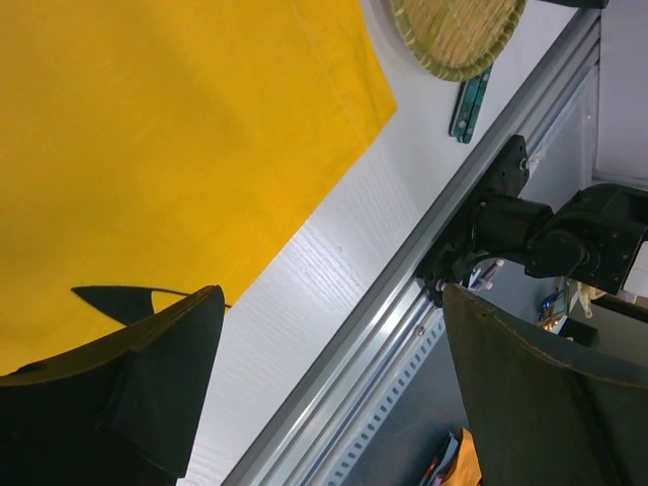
Is the spot at pixel (135,61) at a shallower depth than the spot at pixel (308,433)? Reply YES or NO. YES
Is the spot at pixel (154,185) at a shallower depth than the spot at pixel (98,344)? Reply YES or NO. NO
Is the spot at pixel (105,293) at a shallower depth than the spot at pixel (116,53)? Reply YES or NO. NO
Is the spot at pixel (153,97) less than 10 centimeters out from the lens? Reply YES or NO. NO
What's the distance between the spot at pixel (105,293) and the spot at pixel (153,97) in cm? I'd say 9.4 centimeters.
In three-dimensional space, how far apart are the spot at pixel (135,61) and the spot at pixel (308,433) in cm? Close to 31.0 centimeters.
need distance the spot at pixel (154,185) to the spot at pixel (116,53)
Answer in cm. My estimate is 5.8 centimeters.
